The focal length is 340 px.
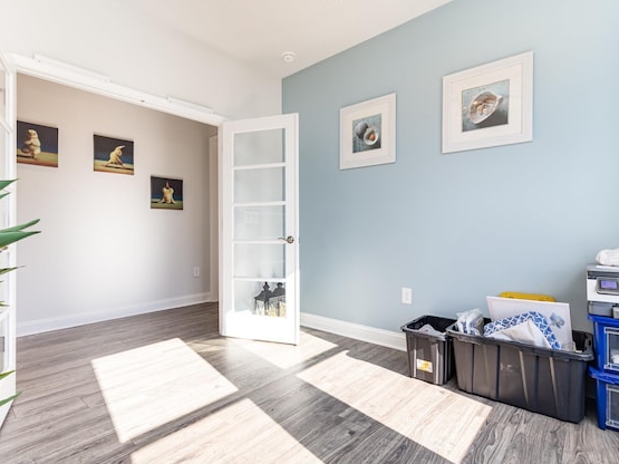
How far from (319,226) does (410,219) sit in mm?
954

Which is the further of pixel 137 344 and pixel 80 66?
pixel 137 344

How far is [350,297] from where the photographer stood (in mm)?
3026

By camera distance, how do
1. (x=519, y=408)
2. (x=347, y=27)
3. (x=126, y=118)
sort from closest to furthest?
1. (x=519, y=408)
2. (x=347, y=27)
3. (x=126, y=118)

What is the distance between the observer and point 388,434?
160 cm

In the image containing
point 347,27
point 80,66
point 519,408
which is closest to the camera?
point 519,408

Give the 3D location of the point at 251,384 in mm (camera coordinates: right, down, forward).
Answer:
(-358, 949, 2121)

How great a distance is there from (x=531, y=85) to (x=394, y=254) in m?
1.45

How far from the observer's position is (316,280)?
332cm

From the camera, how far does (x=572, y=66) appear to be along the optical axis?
6.32ft

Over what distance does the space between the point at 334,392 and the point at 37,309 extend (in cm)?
296

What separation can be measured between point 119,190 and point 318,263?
237 centimetres

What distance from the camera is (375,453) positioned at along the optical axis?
4.84 feet

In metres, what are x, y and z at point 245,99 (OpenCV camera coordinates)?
(-0.61, -1.28, 3.29)

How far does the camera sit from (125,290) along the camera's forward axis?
3832 millimetres

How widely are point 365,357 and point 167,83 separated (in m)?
2.62

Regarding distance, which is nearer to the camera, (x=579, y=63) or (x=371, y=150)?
(x=579, y=63)

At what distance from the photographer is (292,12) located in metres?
2.52

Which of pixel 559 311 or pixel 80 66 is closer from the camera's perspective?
pixel 559 311

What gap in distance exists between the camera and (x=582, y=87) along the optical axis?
74.6 inches

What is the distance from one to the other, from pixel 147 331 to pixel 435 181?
2875 millimetres

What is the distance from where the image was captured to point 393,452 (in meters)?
1.48

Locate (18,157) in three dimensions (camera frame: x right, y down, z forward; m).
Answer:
(-2.62, -0.67, 3.12)
